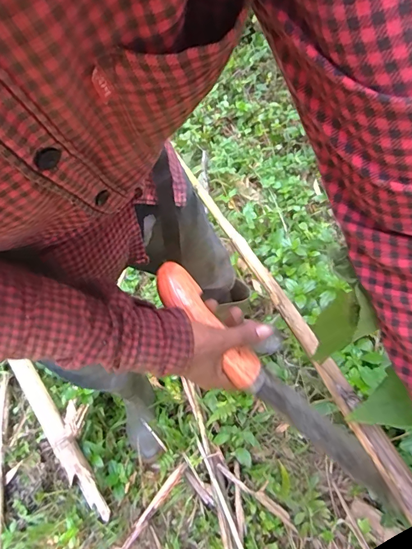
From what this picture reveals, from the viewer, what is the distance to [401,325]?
0.685ft

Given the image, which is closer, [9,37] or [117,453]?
[9,37]

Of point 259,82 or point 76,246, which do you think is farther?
point 259,82

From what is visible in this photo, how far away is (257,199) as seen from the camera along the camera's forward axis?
138.4cm

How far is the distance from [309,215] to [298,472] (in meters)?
0.752

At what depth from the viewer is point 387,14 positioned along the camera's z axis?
0.130 meters

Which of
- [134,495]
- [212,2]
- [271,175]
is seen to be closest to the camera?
[212,2]

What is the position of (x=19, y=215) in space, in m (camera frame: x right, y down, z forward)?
(-0.105, -0.033, 0.225)

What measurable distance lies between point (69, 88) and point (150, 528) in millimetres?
977

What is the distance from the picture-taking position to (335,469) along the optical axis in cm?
97.5

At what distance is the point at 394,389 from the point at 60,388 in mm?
959

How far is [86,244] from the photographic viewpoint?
0.423 meters

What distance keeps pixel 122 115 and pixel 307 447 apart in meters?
0.991

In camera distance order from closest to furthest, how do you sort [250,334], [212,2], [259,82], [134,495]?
1. [212,2]
2. [250,334]
3. [134,495]
4. [259,82]

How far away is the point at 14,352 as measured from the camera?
1.037 ft

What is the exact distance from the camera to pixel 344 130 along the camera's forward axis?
6.90 inches

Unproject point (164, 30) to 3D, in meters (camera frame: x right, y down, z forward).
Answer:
(-0.016, -0.093, 0.151)

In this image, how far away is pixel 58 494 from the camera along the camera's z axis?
0.924 meters

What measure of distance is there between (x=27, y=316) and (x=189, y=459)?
2.438 feet

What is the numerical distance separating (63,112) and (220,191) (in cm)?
123.4

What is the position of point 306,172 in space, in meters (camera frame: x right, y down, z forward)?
(0.353, -0.359, 1.404)

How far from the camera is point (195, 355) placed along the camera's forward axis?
1.217 ft

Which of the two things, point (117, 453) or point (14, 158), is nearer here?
point (14, 158)
